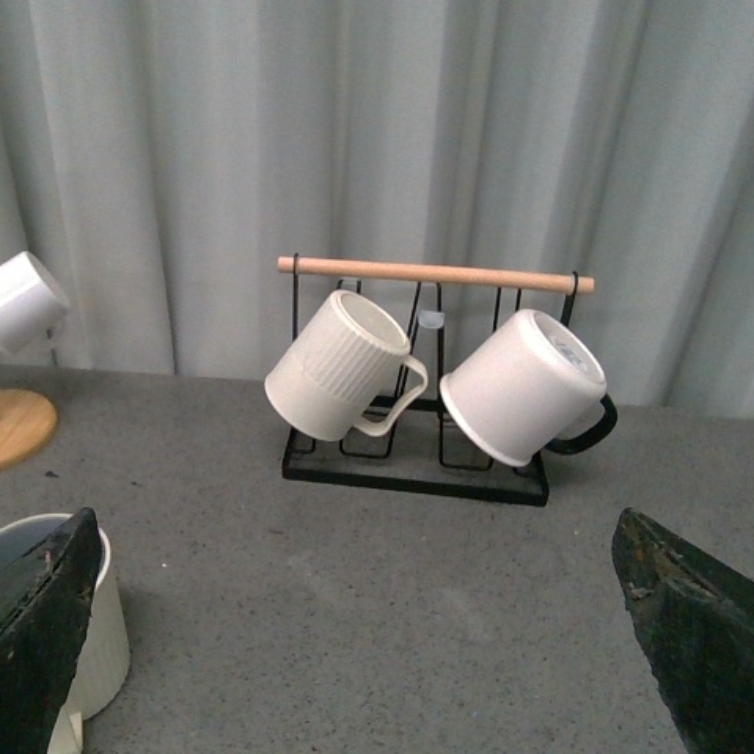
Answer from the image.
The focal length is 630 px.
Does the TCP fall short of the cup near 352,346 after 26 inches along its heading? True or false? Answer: false
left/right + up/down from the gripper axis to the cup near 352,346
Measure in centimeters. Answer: It's 3.4 centimeters right and 13.4 centimeters down.
